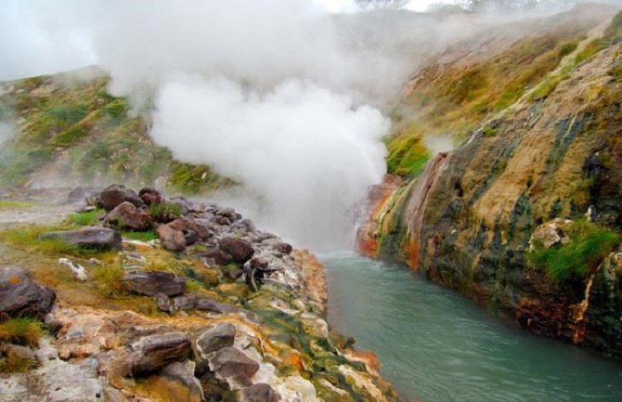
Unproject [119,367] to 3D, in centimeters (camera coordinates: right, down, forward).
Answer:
(-197, 171, 407)

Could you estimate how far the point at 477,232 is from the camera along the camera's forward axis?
1161cm

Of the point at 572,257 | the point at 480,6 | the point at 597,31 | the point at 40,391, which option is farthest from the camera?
the point at 480,6

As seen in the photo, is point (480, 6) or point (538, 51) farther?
point (480, 6)

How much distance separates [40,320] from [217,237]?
732 cm

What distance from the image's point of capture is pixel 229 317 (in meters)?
6.27

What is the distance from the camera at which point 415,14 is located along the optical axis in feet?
184

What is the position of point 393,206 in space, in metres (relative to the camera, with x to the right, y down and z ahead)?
(4.08, 0.28, 19.69)

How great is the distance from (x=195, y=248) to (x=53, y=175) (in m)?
46.6

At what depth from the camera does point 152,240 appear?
9352 mm

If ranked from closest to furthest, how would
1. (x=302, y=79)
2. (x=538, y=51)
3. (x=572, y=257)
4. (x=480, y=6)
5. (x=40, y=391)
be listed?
(x=40, y=391)
(x=572, y=257)
(x=538, y=51)
(x=302, y=79)
(x=480, y=6)

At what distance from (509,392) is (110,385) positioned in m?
6.45

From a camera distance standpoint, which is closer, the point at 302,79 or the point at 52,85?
the point at 302,79

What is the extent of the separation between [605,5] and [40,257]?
33.8m

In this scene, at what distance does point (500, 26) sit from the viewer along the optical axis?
35.0 meters

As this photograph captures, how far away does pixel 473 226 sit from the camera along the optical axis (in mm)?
11914

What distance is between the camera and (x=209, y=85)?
44.6 meters

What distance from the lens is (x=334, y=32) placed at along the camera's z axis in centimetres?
5372

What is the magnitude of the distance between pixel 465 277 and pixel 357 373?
6608mm

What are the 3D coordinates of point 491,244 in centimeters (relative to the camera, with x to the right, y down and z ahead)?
(491, 119, 1079)

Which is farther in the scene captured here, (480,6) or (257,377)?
(480,6)

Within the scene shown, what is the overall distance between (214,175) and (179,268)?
105ft

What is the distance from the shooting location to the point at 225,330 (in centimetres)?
515
